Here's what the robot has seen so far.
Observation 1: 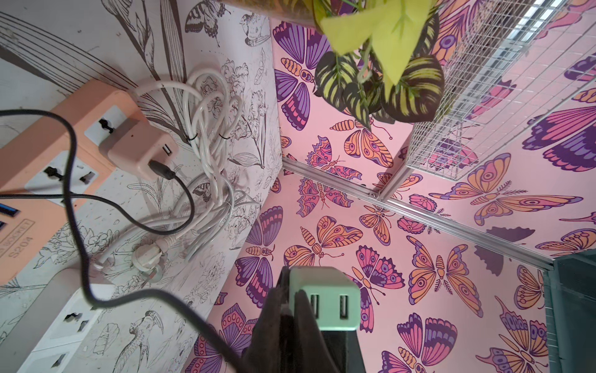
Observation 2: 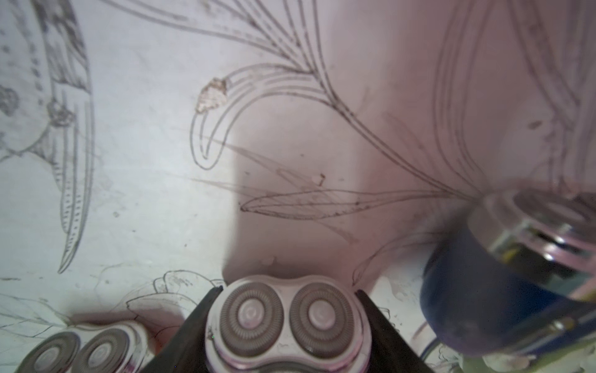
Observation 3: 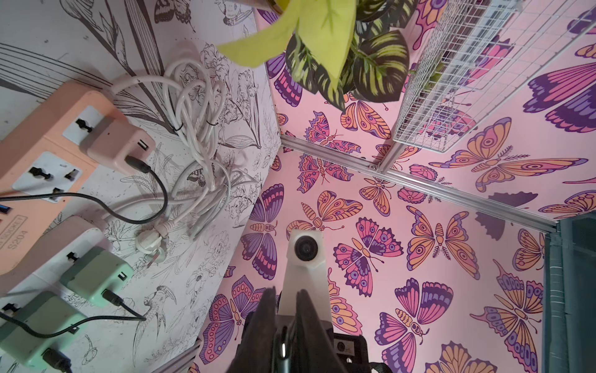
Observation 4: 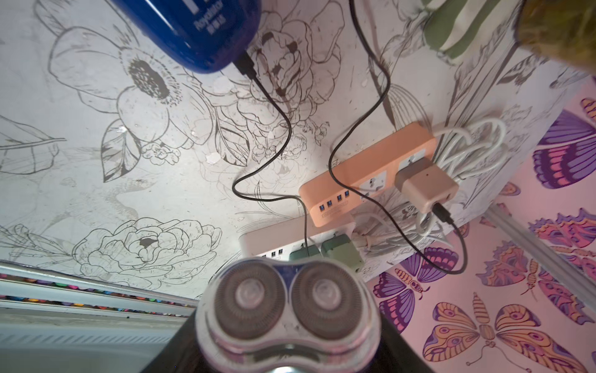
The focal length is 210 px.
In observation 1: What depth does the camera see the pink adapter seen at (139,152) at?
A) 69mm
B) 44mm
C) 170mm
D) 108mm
C)
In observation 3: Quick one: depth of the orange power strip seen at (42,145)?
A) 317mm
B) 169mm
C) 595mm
B)
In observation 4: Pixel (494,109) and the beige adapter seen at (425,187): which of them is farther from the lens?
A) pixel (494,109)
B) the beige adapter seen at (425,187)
A)
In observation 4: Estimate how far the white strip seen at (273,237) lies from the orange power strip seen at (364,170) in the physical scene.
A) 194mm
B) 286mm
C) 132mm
C)
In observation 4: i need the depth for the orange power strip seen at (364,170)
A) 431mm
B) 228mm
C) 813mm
B)
